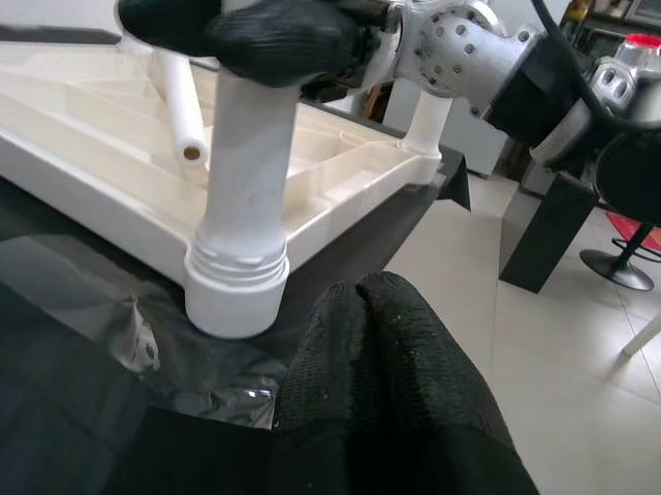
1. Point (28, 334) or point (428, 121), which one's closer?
Point (28, 334)
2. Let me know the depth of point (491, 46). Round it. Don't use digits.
Twenty-three centimetres
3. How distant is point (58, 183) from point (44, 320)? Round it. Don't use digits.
Ten centimetres
